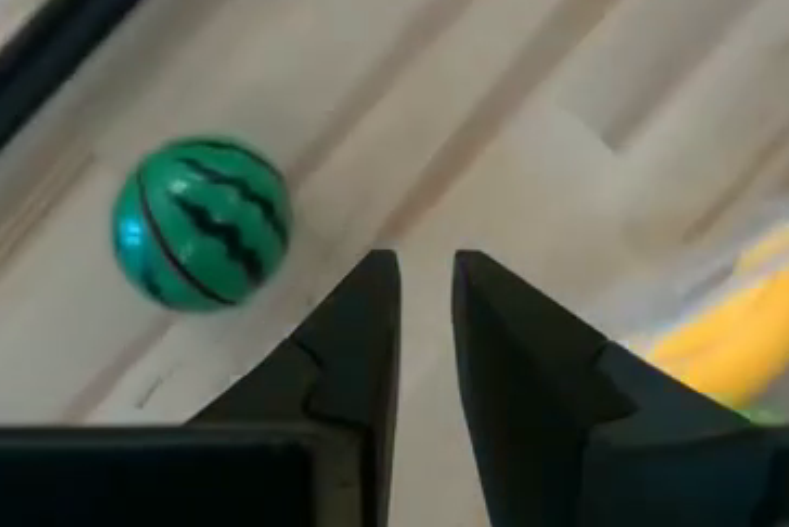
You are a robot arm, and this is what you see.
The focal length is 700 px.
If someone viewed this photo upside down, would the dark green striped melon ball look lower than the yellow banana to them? yes
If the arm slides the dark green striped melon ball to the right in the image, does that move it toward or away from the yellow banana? toward
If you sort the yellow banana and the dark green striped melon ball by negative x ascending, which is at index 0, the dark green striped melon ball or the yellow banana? the yellow banana
